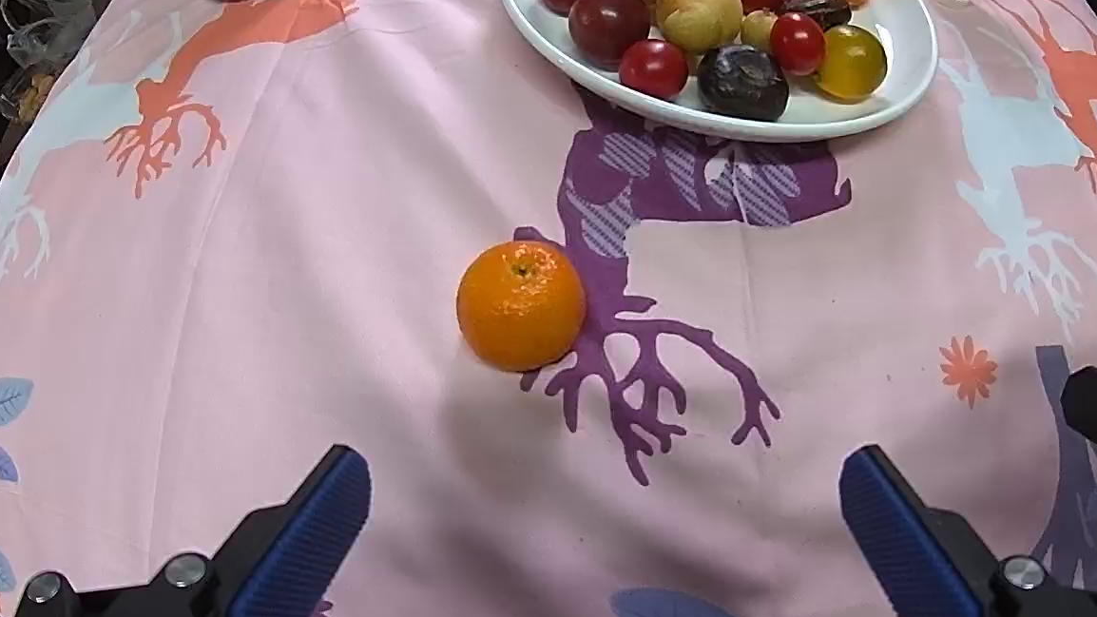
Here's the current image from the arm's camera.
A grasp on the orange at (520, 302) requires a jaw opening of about 0.045 meters.
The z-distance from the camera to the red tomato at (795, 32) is 0.251 meters.
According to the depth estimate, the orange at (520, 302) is 0.196 meters from the camera.
